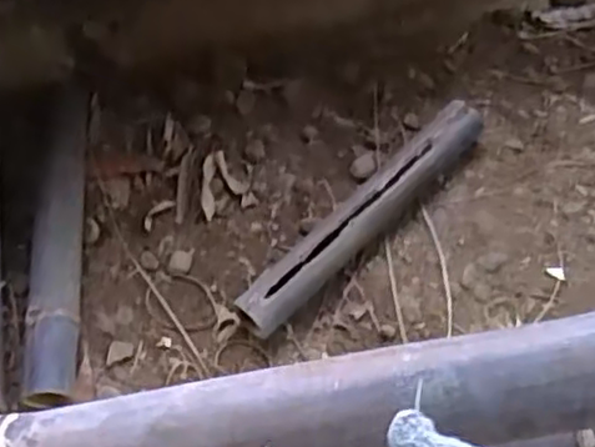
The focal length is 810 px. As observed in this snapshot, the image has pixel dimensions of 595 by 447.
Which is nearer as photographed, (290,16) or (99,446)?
(99,446)

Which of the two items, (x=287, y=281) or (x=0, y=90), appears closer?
(x=287, y=281)

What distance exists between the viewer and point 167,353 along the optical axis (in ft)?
3.389

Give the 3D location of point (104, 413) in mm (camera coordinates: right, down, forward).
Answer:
(-114, 112, 477)

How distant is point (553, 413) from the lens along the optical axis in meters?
0.480

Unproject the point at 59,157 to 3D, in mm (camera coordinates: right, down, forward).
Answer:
(-343, -94, 1160)

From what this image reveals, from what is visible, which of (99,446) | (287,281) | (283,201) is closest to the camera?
(99,446)

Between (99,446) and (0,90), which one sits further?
(0,90)

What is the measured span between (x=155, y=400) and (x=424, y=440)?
0.228 meters

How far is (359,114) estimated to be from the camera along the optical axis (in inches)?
48.02

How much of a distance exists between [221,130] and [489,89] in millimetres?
411

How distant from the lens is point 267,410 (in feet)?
1.551

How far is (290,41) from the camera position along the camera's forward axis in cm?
125.3

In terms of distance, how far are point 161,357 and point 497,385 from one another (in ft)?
2.075

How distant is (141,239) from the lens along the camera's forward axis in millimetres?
1117

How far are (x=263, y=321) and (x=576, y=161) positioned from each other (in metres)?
0.509

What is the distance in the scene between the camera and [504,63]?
124.9cm

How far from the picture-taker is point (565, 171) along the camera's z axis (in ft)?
3.744

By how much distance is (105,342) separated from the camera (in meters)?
1.041

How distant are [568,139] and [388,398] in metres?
0.807

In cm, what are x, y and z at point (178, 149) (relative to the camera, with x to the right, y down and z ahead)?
(-17.5, -11.0, 119.0)

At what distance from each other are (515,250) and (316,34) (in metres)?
0.453

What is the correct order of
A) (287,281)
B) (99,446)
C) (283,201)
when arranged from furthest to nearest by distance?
(283,201) > (287,281) > (99,446)
